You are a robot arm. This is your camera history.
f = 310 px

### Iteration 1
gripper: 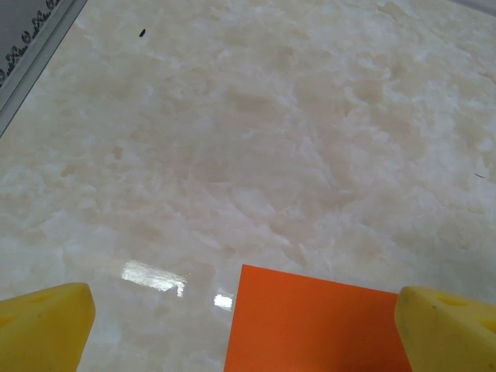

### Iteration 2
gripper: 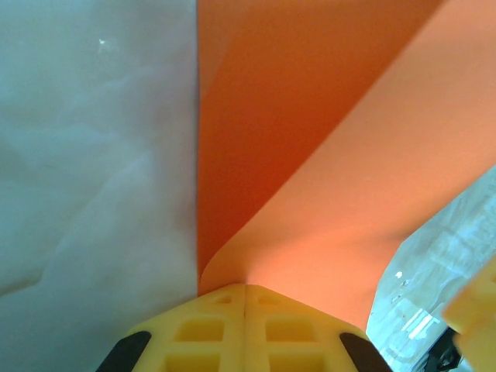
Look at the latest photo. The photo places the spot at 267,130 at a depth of 7.1 cm.
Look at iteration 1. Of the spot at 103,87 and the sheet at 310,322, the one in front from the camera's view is the sheet at 310,322.
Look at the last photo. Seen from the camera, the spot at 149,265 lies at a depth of 7.0 cm.
